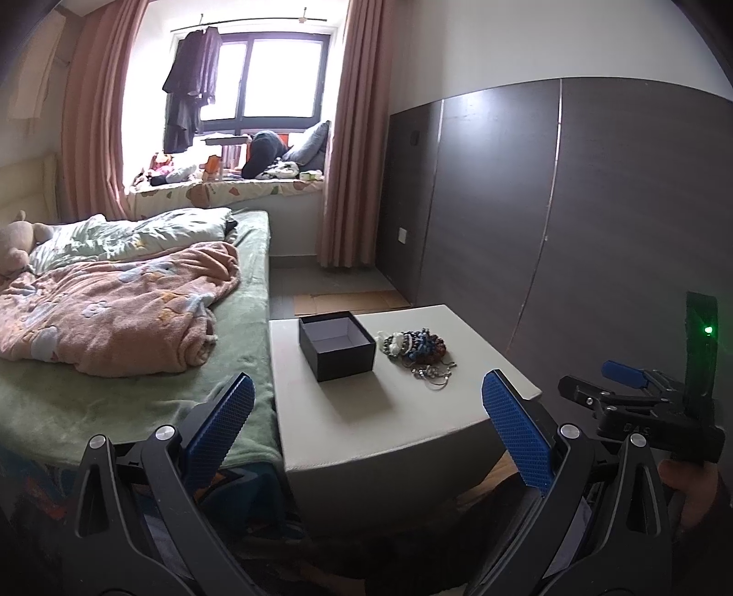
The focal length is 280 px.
Question: is the point at x=282, y=117 closer than 11 ft to the camera
Write 1 for yes and 0 for no.
Answer: 1

Question: At what distance from the camera does the point at x=287, y=110 appear, in feet?
Answer: about 7.8 ft

Question: Where along the depth axis is the point at x=490, y=78, counting from the camera, in feet?
Answer: about 2.8 ft

Question: Need depth of the point at x=274, y=245 from the camera. Give it in feet.
Answer: about 6.5 ft

Question: How far is it from the point at x=306, y=262 over to the point at x=270, y=170, in feet?
Answer: about 2.6 ft

Question: I need to know: is the point at x=306, y=262 over 9.5 ft from the camera? Write 1 for yes and 0 for no.
Answer: 0

Question: Can you tell how far the point at x=270, y=170 is from the camera, in feet?
Answer: about 6.4 ft

Question: Is the point at x=277, y=188 nearer than 10 ft to the camera or not? Write 1 for yes and 0 for no.
Answer: 1

